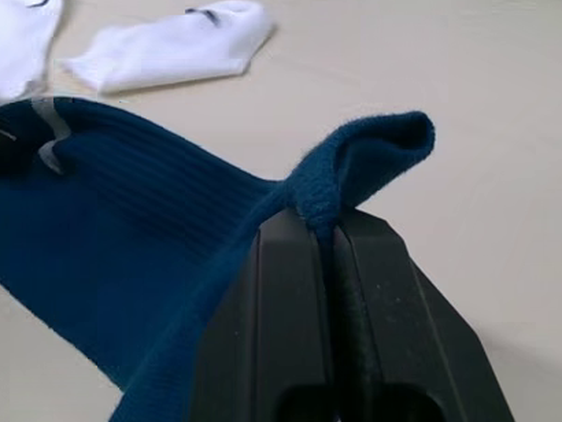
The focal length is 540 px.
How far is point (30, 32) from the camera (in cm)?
45.1
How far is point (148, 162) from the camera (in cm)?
16.7
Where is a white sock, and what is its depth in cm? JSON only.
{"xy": [213, 41], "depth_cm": 37.1}
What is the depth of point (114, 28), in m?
0.415
